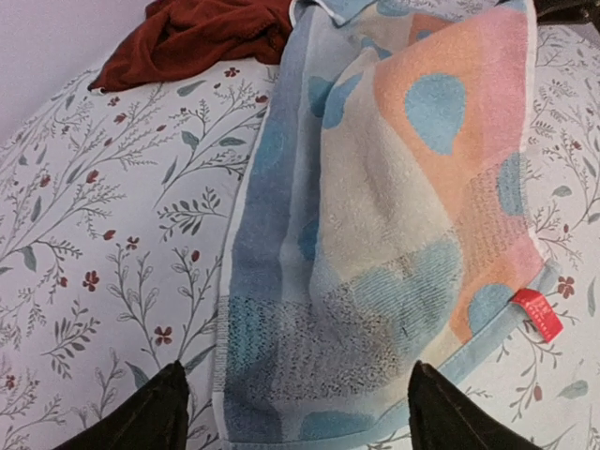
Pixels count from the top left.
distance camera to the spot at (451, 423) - 62 millimetres
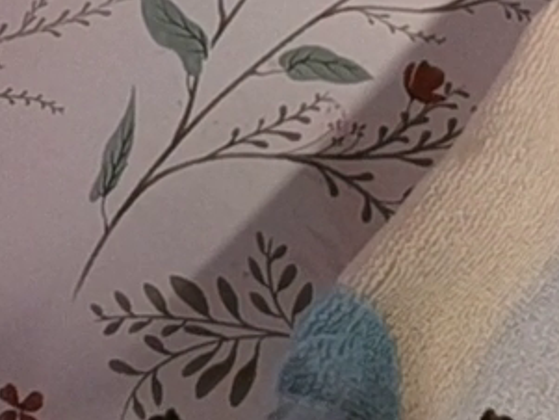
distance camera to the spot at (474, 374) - 117 millimetres
